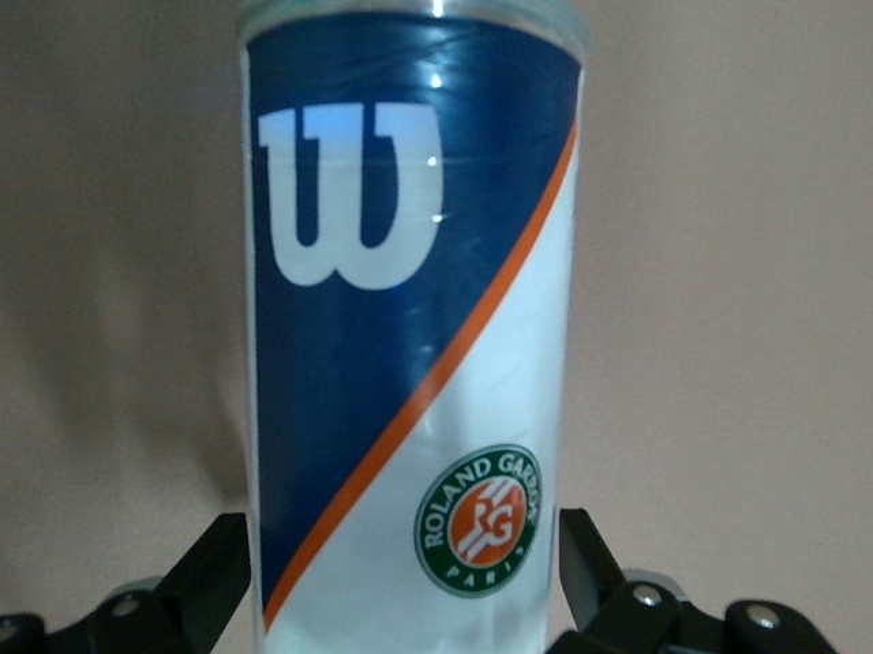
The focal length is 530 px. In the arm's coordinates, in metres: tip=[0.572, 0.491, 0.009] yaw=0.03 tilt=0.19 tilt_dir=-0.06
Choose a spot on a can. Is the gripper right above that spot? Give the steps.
Can: at (411, 128)
Spot straight below the gripper: (399, 502)
Error right in the image ≈ -0.005 m (measured parallel to the ground, though from here the point appears right of the landing spot)
Error up in the image ≈ 0.103 m
Image right, in the arm's axes = (cos(yaw), sin(yaw)) = (cos(0.03), sin(0.03)) = (1.000, 0.030)
Image up, in the arm's axes = (-sin(yaw), cos(yaw)) = (-0.030, 1.000)
Move = error right * image right + error up * image up = -0.005 * (1.000, 0.030) + 0.103 * (-0.030, 1.000) = (-0.008, 0.103) m
Goal = tip + move = (0.572, 0.491) + (-0.008, 0.103) = (0.564, 0.594) m
Distance to move = sqrt((-0.008)^2 + 0.103^2) = 0.103 m
Lined up (within 0.02 m)? 0.103 >= 0.02, so no
